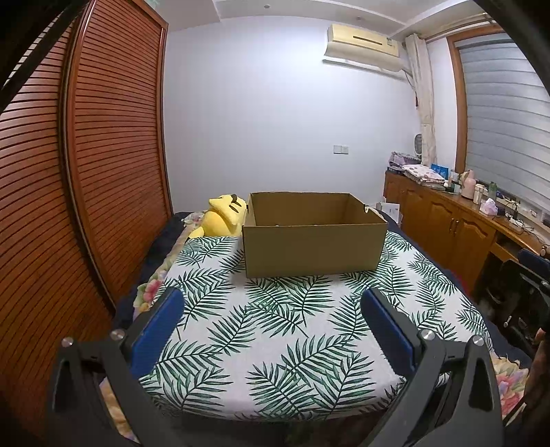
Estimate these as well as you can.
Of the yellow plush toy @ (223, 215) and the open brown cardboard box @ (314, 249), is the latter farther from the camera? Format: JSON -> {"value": false}
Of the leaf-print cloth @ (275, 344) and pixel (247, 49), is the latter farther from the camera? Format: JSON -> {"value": true}
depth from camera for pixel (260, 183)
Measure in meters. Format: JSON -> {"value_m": 2.205}
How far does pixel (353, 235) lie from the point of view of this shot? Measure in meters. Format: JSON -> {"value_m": 0.404}
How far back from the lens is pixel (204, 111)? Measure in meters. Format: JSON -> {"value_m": 1.847}
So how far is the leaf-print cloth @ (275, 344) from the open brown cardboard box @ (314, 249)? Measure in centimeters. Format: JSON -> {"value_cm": 20.1}
